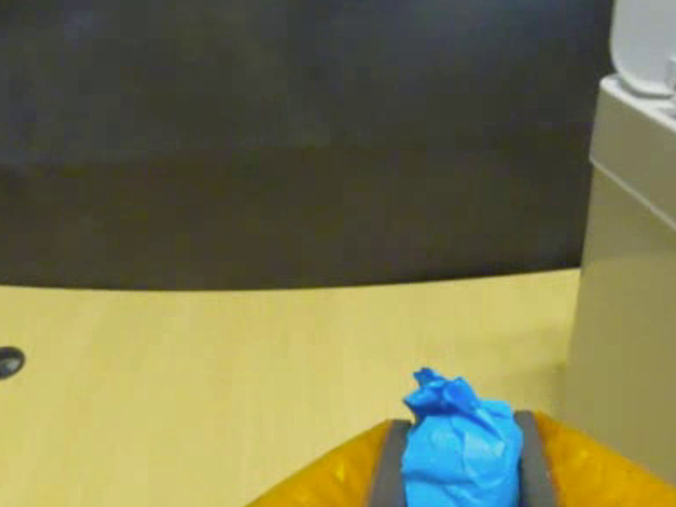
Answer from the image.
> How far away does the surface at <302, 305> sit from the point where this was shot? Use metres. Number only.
0.590
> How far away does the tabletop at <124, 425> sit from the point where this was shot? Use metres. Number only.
0.435
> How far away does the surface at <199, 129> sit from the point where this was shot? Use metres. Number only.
0.523
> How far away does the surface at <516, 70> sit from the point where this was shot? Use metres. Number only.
0.464
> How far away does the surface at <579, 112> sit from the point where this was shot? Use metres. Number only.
0.480
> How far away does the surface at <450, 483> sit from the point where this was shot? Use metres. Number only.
0.117
